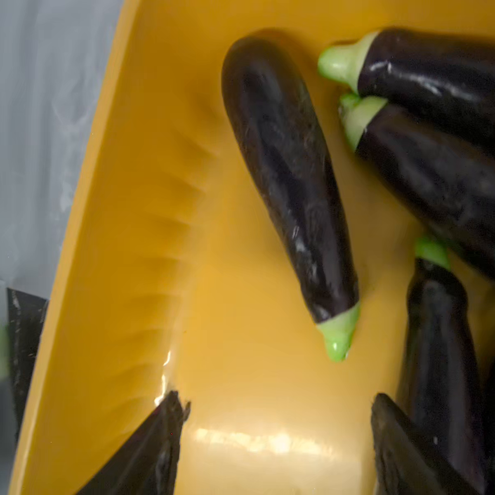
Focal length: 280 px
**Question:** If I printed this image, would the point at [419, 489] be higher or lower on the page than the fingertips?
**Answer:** The point at [419, 489] is lower in the image.

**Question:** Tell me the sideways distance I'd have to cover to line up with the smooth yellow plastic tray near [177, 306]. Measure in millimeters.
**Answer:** 64 millimeters left, roughly.

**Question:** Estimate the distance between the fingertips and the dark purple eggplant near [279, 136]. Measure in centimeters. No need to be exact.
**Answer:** 10 centimeters in a straight line.

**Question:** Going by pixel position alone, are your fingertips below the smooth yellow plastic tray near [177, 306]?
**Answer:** Yes.

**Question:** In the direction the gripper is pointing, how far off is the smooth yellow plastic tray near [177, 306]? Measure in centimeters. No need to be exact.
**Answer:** That'd be 8 centimeters.

